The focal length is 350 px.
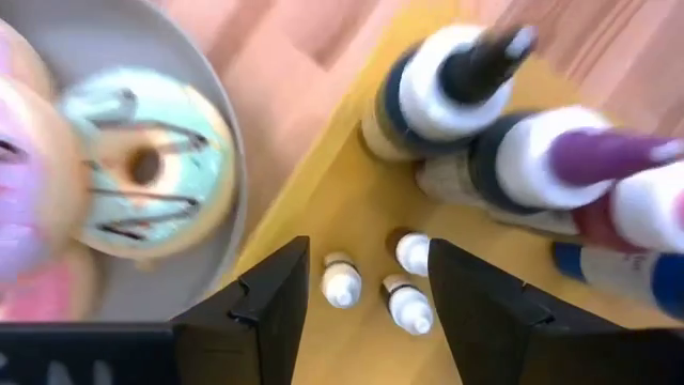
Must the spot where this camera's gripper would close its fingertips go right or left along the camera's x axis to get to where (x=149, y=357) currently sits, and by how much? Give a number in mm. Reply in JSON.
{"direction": "left", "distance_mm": 30}

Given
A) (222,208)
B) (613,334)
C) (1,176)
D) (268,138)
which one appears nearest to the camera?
(613,334)

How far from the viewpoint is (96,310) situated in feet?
0.56

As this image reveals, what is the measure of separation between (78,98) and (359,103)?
0.12 meters

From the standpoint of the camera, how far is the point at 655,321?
7.94 inches

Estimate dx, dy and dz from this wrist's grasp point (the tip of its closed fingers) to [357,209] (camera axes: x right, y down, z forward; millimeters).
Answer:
(-3, -12, 75)

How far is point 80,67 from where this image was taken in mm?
166

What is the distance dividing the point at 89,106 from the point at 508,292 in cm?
16.5

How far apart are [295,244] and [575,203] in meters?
0.08

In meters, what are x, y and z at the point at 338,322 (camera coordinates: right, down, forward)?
(-0.003, 0.068, 0.186)

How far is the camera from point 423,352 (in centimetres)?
19.1

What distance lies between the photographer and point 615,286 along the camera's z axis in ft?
0.51

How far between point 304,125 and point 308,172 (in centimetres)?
2.5

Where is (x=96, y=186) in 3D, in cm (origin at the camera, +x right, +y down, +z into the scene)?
(-10.4, -0.4, 14.4)

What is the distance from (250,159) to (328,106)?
0.05 metres

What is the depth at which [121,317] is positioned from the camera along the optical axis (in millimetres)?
173

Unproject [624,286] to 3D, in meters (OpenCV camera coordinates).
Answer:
(0.121, 0.039, 0.148)

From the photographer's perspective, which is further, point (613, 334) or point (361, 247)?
point (361, 247)

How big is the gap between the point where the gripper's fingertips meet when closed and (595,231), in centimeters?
7.5

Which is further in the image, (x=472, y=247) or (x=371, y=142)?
(x=472, y=247)

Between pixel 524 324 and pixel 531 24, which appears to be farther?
pixel 531 24

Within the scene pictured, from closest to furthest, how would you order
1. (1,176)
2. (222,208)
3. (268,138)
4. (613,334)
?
(613,334), (1,176), (222,208), (268,138)

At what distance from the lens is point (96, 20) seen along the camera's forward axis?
162mm

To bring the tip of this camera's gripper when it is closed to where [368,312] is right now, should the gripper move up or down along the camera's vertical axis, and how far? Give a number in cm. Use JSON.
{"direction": "down", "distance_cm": 4.4}

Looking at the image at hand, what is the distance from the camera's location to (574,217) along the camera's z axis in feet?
0.40

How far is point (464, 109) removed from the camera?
0.289 feet

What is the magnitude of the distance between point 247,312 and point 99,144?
125 mm
